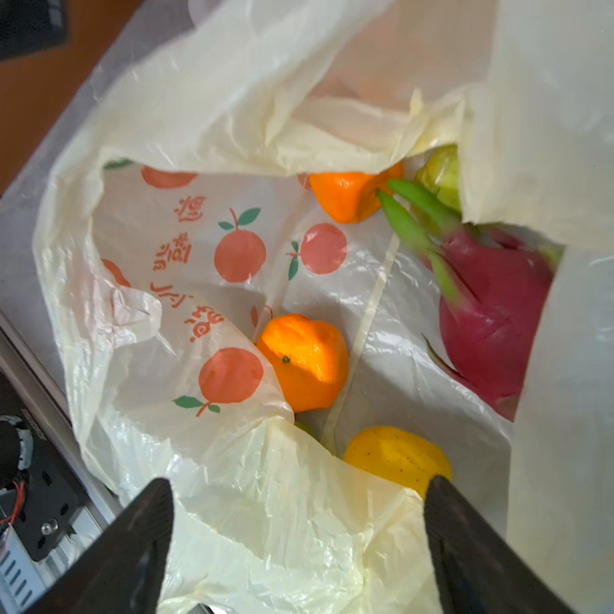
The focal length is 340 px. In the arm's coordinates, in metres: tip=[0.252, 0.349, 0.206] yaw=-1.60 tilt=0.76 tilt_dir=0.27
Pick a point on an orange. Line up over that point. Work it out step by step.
Orange: pixel (304, 348)
Where the gripper would land: (358, 439)
Offset right in the picture ≈ -0.037 m
Offset up in the picture ≈ 0.056 m
Picture right, in the arm's axes = (cos(yaw), sin(yaw)) = (cos(-1.60), sin(-1.60)) = (-0.029, -1.000)
Picture up, in the arm's axes = (-sin(yaw), cos(yaw)) = (1.000, -0.029)
Move = offset right × picture right + offset up × picture up = -0.037 × (-0.029, -1.000) + 0.056 × (1.000, -0.029) = (0.057, 0.035) m
Target = tip + move = (0.252, 0.349) + (0.057, 0.035) = (0.309, 0.384) m
Distance to move = √(0.057² + 0.035²) = 0.067 m
Lined up already (within 0.02 m)? 0.067 ≥ 0.02, so no
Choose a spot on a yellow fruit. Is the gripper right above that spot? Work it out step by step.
Yellow fruit: pixel (389, 453)
Where the gripper would land: (358, 439)
Offset right in the picture ≈ 0.019 m
Offset up in the picture ≈ -0.005 m
Picture right, in the arm's axes = (cos(yaw), sin(yaw)) = (cos(-1.60), sin(-1.60)) = (-0.029, -1.000)
Picture up, in the arm's axes = (-sin(yaw), cos(yaw)) = (1.000, -0.029)
Move = offset right × picture right + offset up × picture up = 0.019 × (-0.029, -1.000) + (-0.005) × (1.000, -0.029) = (-0.006, -0.019) m
Target = tip + move = (0.252, 0.349) + (-0.006, -0.019) = (0.246, 0.330) m
Distance to move = √((-0.006)² + (-0.019)²) = 0.01992 m
Lined up (within 0.02 m)? 0.01992 < 0.02, so yes
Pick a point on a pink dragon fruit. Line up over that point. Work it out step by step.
Pink dragon fruit: pixel (491, 273)
Where the gripper would land: (358, 439)
Offset right in the picture ≈ 0.083 m
Offset up in the picture ≈ 0.089 m
Picture right, in the arm's axes = (cos(yaw), sin(yaw)) = (cos(-1.60), sin(-1.60)) = (-0.029, -1.000)
Picture up, in the arm's axes = (-sin(yaw), cos(yaw)) = (1.000, -0.029)
Move = offset right × picture right + offset up × picture up = 0.083 × (-0.029, -1.000) + 0.089 × (1.000, -0.029) = (0.087, -0.086) m
Target = tip + move = (0.252, 0.349) + (0.087, -0.086) = (0.339, 0.263) m
Distance to move = √(0.087² + (-0.086)²) = 0.122 m
Lined up already (within 0.02 m)? 0.122 ≥ 0.02, so no
